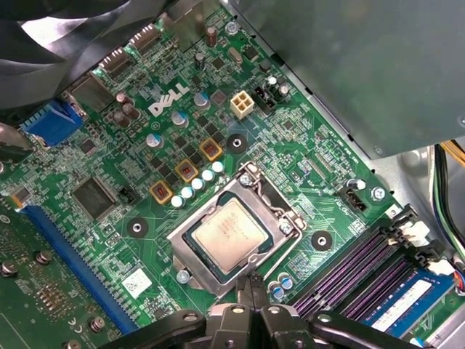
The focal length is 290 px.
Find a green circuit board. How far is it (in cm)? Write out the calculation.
Pixel: (307, 161)
Endpoints: (95, 272), (297, 89)
Span in the image = √((297 - 95)² + (272 - 89)²) = 273 px
True span ≈ 15.9 cm
Depth = focal length · true span / span in the image = 290 · 15.9 / 273 = 16.9 cm
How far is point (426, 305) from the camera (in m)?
0.137
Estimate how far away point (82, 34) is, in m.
0.117
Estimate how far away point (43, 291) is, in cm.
12.2
